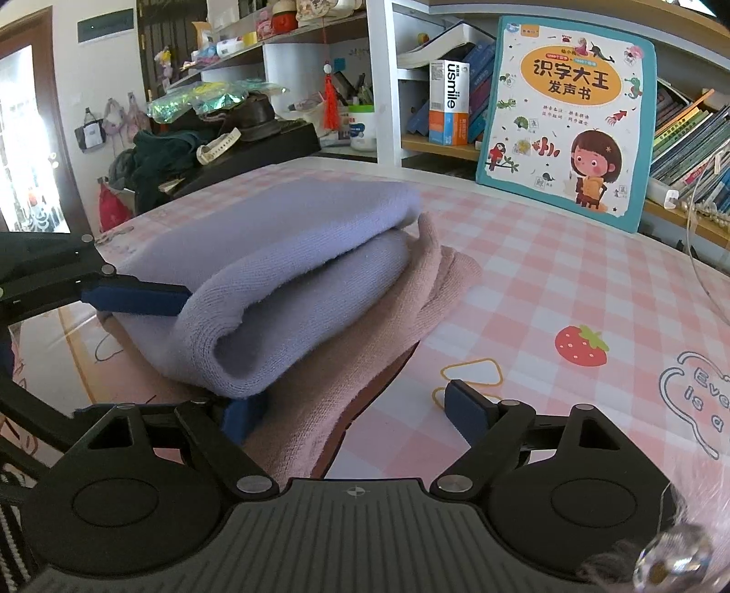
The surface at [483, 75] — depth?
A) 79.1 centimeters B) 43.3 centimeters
B
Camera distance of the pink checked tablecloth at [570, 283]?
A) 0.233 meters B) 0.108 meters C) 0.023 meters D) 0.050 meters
A
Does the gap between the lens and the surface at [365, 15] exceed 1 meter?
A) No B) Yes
A
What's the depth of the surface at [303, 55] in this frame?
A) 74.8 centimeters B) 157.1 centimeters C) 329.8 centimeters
A
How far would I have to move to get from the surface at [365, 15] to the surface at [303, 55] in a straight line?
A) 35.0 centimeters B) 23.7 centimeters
A
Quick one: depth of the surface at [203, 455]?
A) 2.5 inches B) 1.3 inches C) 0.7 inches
A
